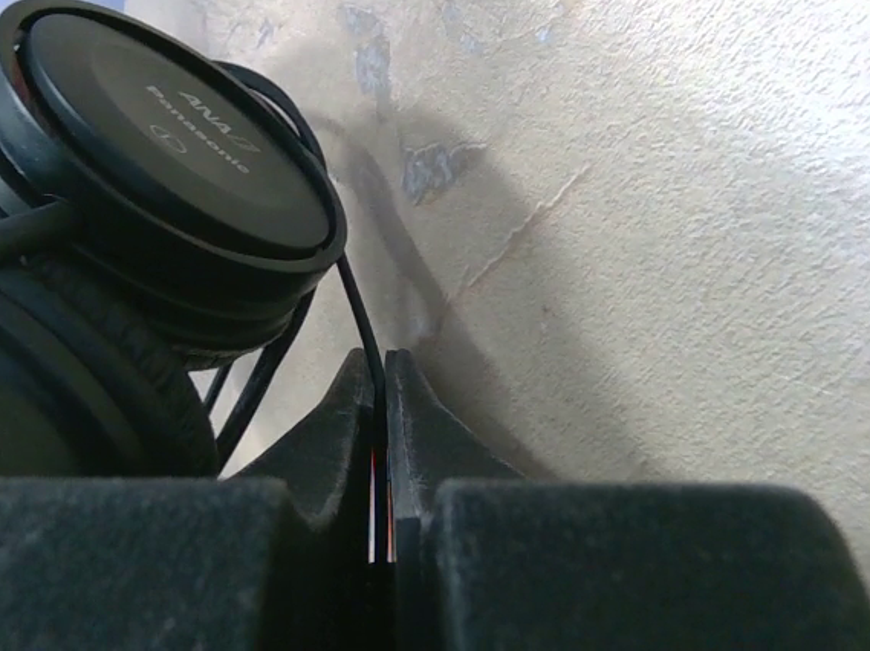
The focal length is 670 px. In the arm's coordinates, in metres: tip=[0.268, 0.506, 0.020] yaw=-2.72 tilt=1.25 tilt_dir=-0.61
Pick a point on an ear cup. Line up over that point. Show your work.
Ear cup: at (167, 417)
Where the gripper would land: (381, 362)
Gap right in the picture ≈ 0.024 m, ignoring height (the point only appears left of the landing spot because of the viewpoint)
Gap up in the picture ≈ -0.007 m
Picture right, in the arm's axes = (cos(yaw), sin(yaw)) = (cos(-2.72), sin(-2.72)) = (-0.912, -0.409)
Picture up, in the arm's axes = (-sin(yaw), cos(yaw)) = (0.409, -0.912)
Move = gap right × picture right + gap up × picture up = 0.024 × (-0.912, -0.409) + (-0.007) × (0.409, -0.912) = (-0.025, -0.003) m
Goal = tip + move = (0.268, 0.506) + (-0.025, -0.003) = (0.243, 0.503) m
Distance to move = √((-0.025)² + (-0.003)²) = 0.025 m
Lined up to begin with (within 0.02 m)? 0.025 ≥ 0.02, so no
